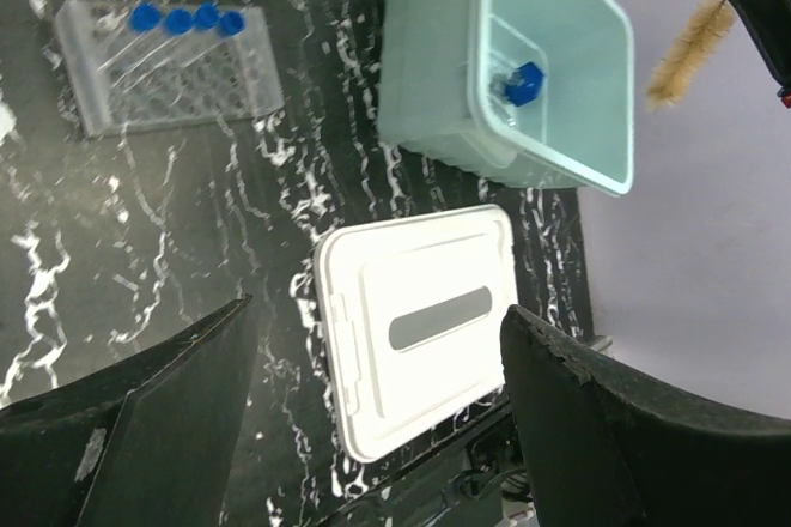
Are the gripper and the teal plastic tub at (488, 11) aligned to within 5 centimeters? Yes or no? -> no
How far does the tan bristle brush at (715, 17) sit to either side of the jaws? I need it in cm. -> right by 21.6
How far are the pincers' tips from the white rectangular lid at (415, 274)? I need it in cm. Leave out the unit. -> 37.2
how much further forward from the fingertips to the tan bristle brush at (715, 17)
I need it in cm. Leave out the unit. -> 24.2
